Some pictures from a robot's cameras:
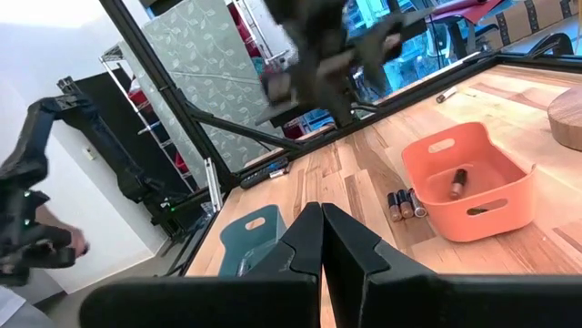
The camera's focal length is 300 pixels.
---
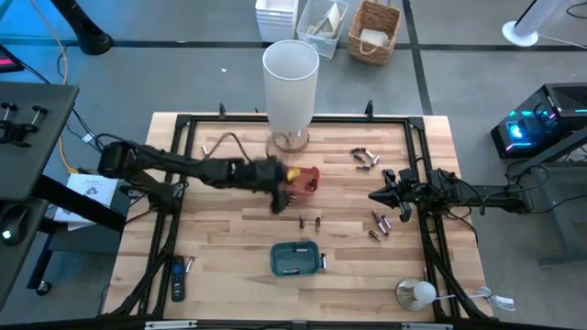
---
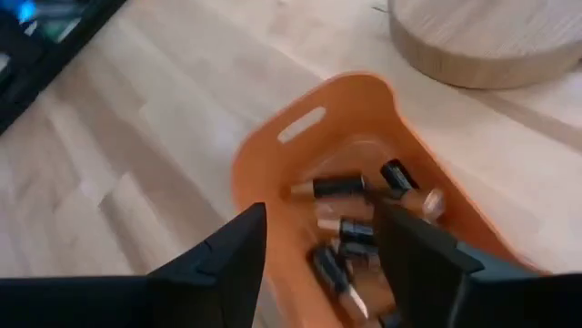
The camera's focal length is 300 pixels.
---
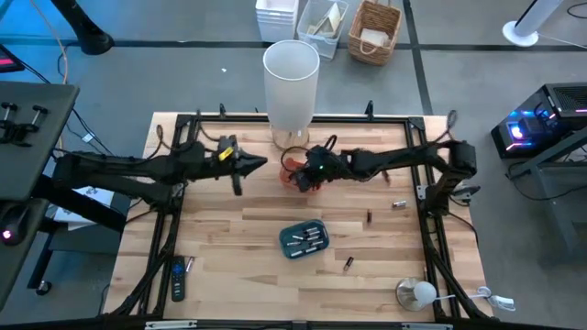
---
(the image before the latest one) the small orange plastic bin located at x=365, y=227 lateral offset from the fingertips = right: 3.2 centimetres
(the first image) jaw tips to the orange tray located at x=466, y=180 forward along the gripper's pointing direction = 24.0 centimetres
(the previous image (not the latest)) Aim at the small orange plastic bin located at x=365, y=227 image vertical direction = down
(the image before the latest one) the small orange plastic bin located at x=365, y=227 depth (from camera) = 17.6 centimetres
